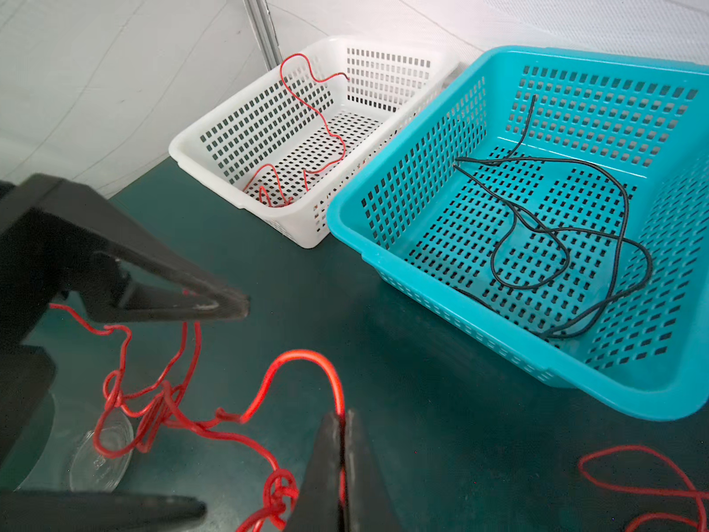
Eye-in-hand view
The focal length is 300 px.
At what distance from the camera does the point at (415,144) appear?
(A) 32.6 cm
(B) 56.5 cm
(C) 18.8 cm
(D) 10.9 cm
A
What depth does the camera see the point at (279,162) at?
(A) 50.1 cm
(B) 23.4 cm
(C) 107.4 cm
A
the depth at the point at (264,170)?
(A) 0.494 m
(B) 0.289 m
A
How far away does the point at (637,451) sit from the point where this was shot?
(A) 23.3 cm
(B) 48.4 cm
A
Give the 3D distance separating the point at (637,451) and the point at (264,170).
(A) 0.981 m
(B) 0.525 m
B
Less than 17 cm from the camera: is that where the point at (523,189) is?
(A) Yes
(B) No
B
